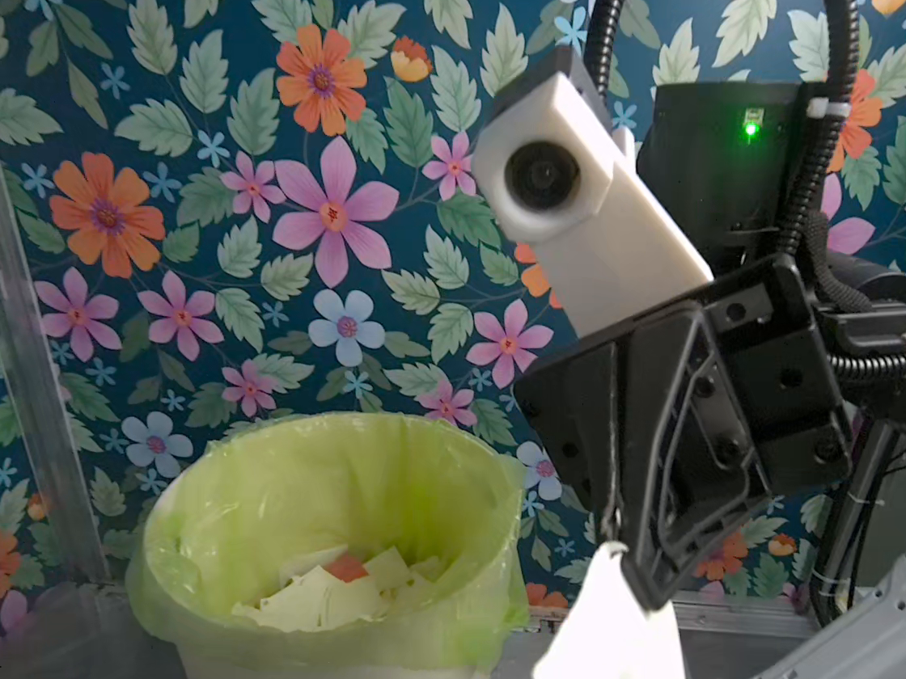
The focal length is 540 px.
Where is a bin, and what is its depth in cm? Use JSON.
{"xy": [372, 482], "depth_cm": 53.7}
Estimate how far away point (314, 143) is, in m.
0.559
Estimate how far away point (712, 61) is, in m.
0.519
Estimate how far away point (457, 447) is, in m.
0.485
